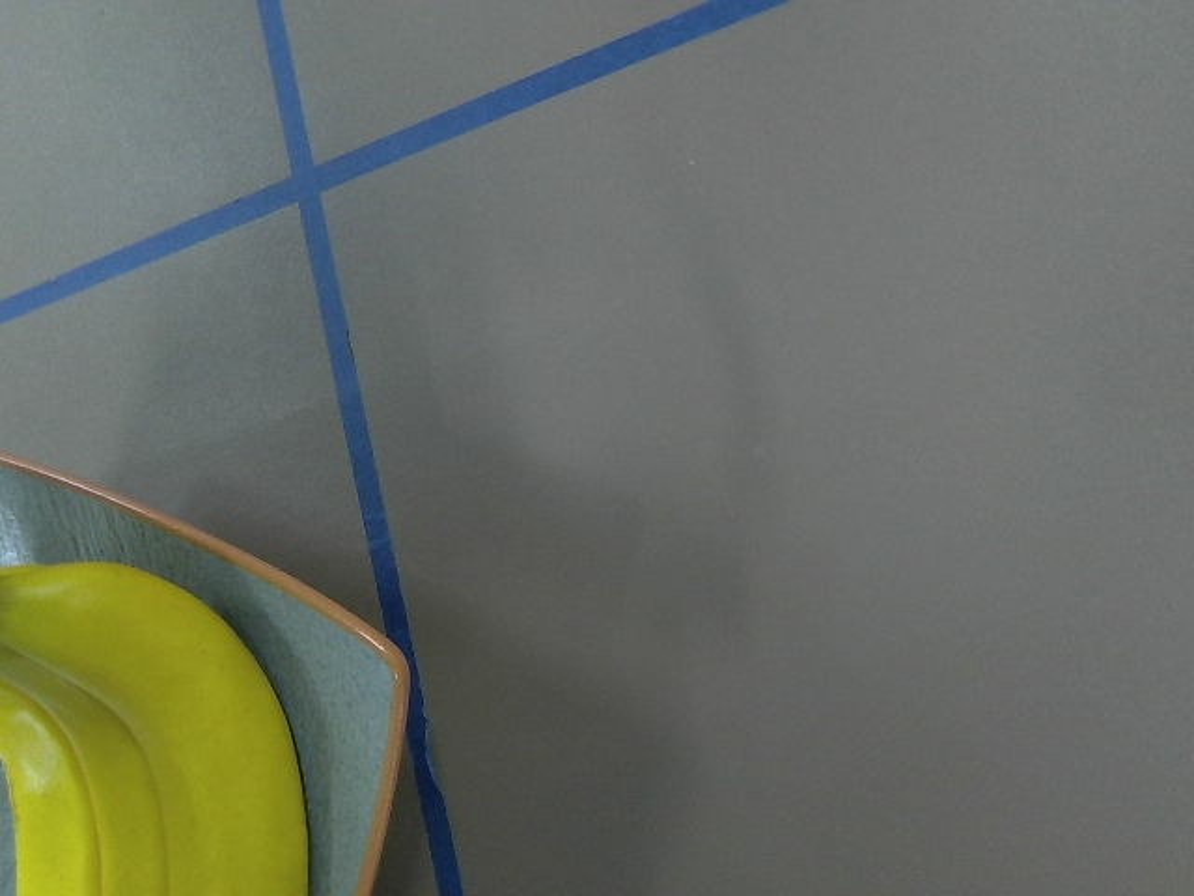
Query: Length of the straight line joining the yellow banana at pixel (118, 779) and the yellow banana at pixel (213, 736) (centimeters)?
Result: 4.2 centimetres
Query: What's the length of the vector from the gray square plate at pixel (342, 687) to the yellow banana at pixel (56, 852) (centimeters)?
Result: 12.5 centimetres
